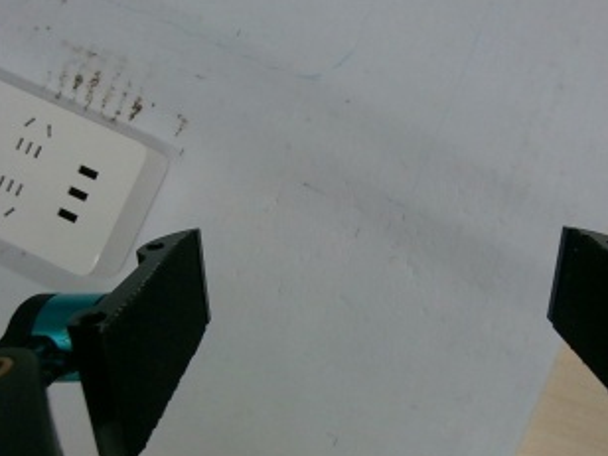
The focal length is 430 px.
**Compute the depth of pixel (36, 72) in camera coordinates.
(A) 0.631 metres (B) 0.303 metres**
B

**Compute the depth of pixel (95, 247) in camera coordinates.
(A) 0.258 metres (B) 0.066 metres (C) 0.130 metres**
A

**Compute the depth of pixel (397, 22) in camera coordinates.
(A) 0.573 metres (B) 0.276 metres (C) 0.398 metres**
B

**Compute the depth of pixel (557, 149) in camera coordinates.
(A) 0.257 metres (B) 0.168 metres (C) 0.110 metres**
A

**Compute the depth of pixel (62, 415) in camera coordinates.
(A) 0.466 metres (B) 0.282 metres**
B

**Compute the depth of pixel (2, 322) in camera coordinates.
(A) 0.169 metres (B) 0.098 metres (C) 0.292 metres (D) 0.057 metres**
C

